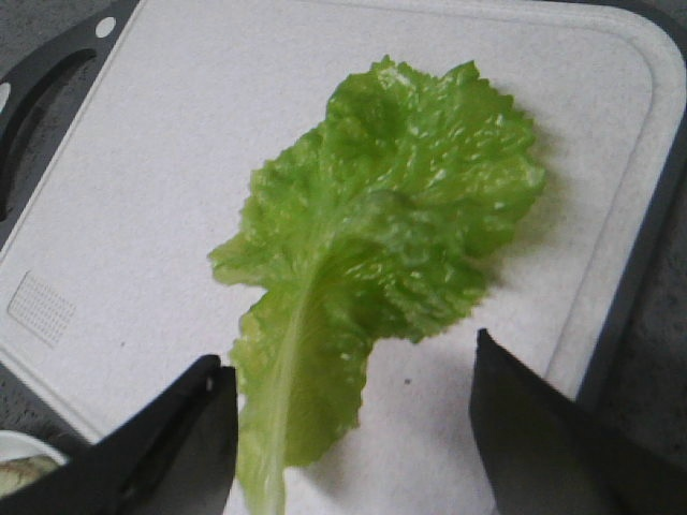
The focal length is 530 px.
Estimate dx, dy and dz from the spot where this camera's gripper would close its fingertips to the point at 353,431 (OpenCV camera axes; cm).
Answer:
(0.2, 3.4, 7.1)

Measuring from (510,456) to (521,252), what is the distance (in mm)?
102

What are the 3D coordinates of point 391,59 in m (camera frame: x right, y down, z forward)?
(0.021, -0.075, 0.215)

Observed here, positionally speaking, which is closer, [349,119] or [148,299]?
[349,119]

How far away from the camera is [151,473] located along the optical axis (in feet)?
0.241

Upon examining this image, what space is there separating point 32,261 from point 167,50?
13.8 centimetres

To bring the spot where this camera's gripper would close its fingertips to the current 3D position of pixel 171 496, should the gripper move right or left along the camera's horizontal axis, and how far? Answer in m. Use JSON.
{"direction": "left", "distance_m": 0.028}

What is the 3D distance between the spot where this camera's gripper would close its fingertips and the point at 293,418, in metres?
0.066

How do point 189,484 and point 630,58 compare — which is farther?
point 630,58

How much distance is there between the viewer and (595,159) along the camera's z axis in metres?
0.184

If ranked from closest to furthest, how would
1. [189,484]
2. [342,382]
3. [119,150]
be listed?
[189,484]
[342,382]
[119,150]

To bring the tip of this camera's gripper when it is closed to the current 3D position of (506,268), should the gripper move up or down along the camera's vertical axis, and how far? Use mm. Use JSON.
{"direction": "up", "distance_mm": 24}

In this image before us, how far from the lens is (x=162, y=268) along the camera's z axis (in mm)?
251

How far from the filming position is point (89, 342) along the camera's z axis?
0.832ft

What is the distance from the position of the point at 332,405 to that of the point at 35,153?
259 millimetres

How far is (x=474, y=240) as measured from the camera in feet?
0.561

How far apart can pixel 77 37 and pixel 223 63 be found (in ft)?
0.409

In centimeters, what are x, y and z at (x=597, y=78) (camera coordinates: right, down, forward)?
(9.3, -6.0, 19.3)

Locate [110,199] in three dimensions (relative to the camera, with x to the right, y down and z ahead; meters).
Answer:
(-0.122, -0.024, 0.282)

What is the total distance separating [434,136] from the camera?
0.183 metres

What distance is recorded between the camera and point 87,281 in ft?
0.881

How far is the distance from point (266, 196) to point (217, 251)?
3.1 cm

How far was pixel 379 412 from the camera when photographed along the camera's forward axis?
0.186 metres

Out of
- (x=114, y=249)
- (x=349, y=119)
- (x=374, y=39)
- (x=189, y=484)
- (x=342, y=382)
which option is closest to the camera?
(x=189, y=484)

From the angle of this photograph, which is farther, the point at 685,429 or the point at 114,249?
the point at 114,249

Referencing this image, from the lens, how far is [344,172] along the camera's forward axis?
20.5cm

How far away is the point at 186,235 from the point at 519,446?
0.643ft
